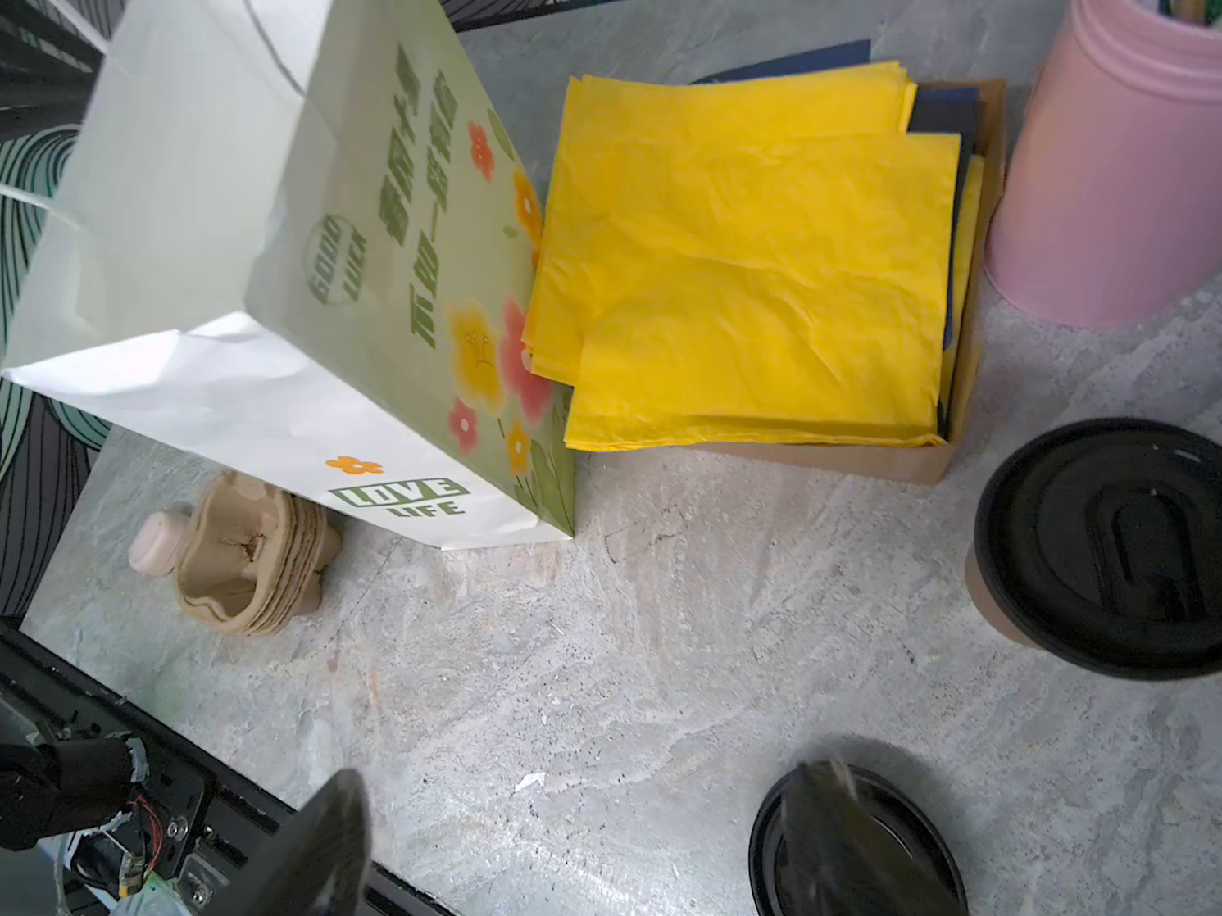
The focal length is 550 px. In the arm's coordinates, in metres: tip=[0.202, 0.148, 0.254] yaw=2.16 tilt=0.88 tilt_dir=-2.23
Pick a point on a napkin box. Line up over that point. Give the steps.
Napkin box: at (872, 460)
Spot straight below the gripper: (729, 730)
Gap right in the picture: about 0.093 m
Gap up in the picture: about 0.129 m
Picture right, in the arm's axes = (cos(yaw), sin(yaw)) = (cos(2.16), sin(2.16)) = (-0.556, 0.831)
Picture up, in the arm's axes = (-sin(yaw), cos(yaw)) = (-0.831, -0.556)
Move = gap right * picture right + gap up * picture up = 0.093 * (-0.556, 0.831) + 0.129 * (-0.831, -0.556) = (-0.159, 0.006) m
New position = tip + move = (0.202, 0.148) + (-0.159, 0.006) = (0.043, 0.154) m
Distance to move = sqrt((-0.159)^2 + 0.006^2) = 0.159 m
Already lined up (within 0.02 m)? 0.159 >= 0.02, so no
